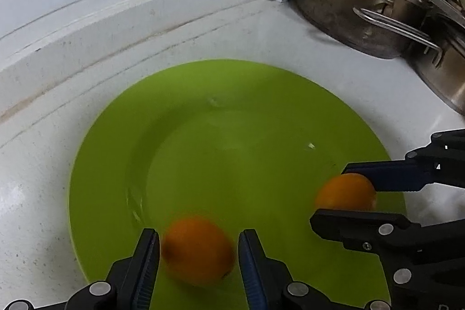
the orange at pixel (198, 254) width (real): 0.035 m
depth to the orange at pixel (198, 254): 0.115 m
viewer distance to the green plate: 0.191 m
